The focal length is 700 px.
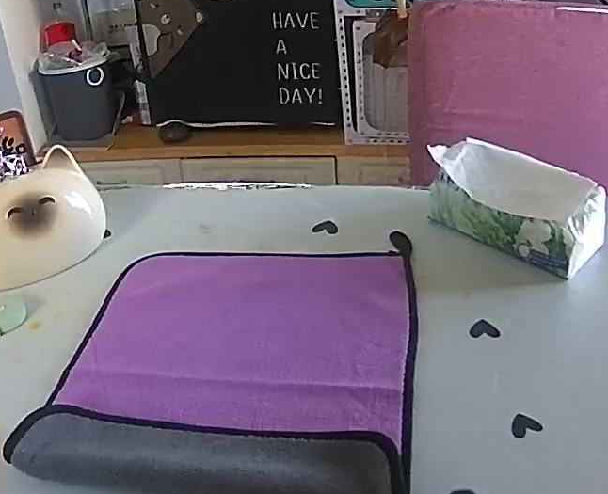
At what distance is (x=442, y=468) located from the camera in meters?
0.474

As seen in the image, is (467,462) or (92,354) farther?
(92,354)

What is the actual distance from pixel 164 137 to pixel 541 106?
1156mm

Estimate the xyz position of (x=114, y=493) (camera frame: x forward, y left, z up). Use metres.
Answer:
(0.466, 0.134, -0.176)

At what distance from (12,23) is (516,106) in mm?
1526

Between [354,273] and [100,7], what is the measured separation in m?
2.082

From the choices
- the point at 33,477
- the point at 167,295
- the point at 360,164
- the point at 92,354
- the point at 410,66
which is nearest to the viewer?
the point at 33,477

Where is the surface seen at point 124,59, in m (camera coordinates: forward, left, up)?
(2.300, 0.600, 0.655)

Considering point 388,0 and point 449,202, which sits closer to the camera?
point 449,202

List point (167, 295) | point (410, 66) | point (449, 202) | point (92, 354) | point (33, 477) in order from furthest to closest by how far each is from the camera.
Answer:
point (410, 66)
point (449, 202)
point (167, 295)
point (92, 354)
point (33, 477)

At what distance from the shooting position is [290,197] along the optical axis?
81.6cm

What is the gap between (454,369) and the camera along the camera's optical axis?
1.837ft

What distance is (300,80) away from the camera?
6.726ft

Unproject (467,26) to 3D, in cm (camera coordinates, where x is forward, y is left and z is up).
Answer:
(161.2, -40.2, 53.5)

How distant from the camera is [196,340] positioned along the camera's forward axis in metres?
0.604

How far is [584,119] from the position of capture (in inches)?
65.83

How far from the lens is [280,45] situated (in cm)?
199.9

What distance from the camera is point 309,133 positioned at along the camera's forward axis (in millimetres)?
2129

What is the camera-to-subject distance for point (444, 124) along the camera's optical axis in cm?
171.7

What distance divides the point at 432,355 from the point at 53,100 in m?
1.943

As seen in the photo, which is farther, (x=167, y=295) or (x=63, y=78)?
(x=63, y=78)

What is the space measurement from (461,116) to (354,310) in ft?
3.924

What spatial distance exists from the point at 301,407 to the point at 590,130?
1.438 m
